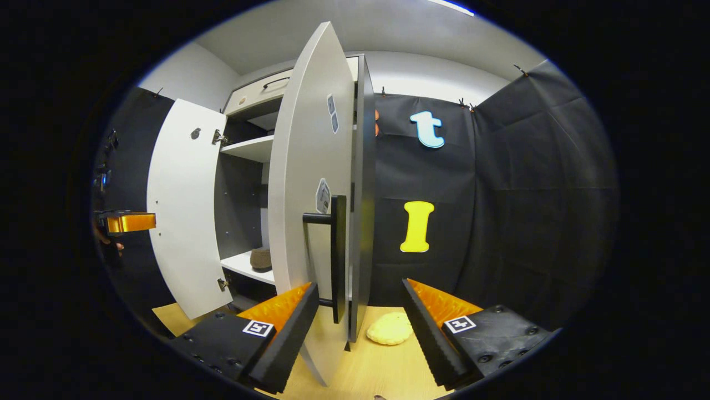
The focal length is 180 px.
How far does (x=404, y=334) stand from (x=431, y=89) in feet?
4.996

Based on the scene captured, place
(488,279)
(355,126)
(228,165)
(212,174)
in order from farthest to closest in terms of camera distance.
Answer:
(488,279)
(228,165)
(212,174)
(355,126)

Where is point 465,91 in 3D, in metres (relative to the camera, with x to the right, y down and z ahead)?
(0.818, -0.957, 0.864)

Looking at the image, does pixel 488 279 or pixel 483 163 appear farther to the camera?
pixel 483 163

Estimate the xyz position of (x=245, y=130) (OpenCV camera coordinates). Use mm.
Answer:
(-467, -352, 574)

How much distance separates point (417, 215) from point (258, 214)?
0.790 meters

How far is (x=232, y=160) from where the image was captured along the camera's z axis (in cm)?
54.0

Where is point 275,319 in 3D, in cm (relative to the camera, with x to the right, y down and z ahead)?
(-4.9, 7.9, 7.8)

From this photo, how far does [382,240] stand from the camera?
2.977 ft

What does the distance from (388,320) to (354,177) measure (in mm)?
635

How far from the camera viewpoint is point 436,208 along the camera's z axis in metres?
0.880

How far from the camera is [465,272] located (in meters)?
0.858

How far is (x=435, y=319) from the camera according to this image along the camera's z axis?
73mm

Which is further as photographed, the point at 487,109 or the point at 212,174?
the point at 487,109

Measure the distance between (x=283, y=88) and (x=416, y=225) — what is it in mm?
908

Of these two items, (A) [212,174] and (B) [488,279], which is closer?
(A) [212,174]

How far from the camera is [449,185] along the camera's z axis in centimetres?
87.0

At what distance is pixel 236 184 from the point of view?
1.890ft

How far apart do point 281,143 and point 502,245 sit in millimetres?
1030

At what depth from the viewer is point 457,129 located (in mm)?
854

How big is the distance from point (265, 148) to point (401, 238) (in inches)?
31.21

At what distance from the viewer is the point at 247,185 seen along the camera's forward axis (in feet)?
2.103

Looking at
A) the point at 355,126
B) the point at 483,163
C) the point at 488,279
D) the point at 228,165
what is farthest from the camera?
the point at 483,163
